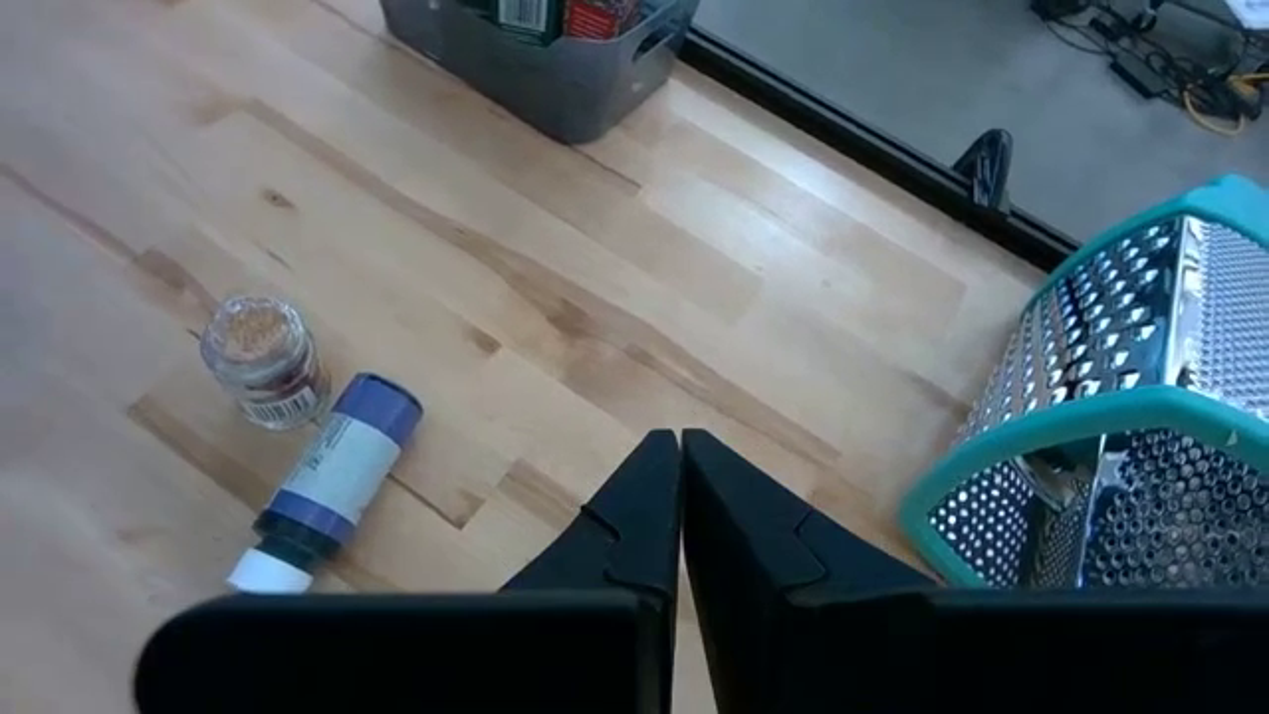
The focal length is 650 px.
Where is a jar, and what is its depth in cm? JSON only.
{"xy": [258, 348], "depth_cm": 25.3}
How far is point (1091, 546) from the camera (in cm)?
31.7
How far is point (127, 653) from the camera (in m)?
0.244
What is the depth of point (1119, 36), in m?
2.343
